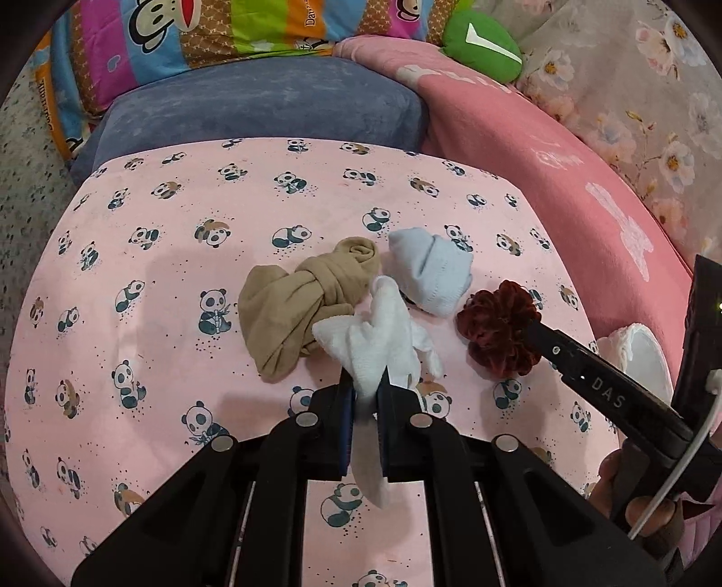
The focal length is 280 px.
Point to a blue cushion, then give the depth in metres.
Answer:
(261, 108), 0.360 metres

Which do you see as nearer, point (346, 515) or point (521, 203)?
point (346, 515)

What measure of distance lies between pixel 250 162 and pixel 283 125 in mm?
194

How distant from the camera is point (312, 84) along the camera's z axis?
0.45 metres

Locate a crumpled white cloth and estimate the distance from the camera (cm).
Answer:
(379, 339), 10.1 cm

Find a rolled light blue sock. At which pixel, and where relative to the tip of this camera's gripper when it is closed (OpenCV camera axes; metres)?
(432,270), offset (0.044, -0.052, 0.051)

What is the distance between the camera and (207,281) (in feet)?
0.60

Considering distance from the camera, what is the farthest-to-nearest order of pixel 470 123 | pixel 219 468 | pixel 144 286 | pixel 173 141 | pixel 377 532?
pixel 470 123
pixel 173 141
pixel 144 286
pixel 377 532
pixel 219 468

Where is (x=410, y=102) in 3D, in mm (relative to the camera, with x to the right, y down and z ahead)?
(98, -440, 516)

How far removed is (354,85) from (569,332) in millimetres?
603

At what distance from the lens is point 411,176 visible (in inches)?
11.75

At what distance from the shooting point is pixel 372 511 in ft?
0.43

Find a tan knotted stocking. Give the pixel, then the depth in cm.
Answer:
(297,302), 14.8 cm

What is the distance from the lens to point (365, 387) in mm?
96

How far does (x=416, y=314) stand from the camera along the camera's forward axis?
0.20m

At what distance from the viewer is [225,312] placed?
174 mm

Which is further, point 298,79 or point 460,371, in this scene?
point 298,79

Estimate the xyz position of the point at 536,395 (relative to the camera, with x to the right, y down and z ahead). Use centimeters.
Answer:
(14.3, 8.4, 19.3)

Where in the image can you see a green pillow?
[483, 40]

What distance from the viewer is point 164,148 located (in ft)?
0.84

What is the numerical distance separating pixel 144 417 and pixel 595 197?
2.196ft

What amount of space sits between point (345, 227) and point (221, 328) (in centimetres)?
13.1
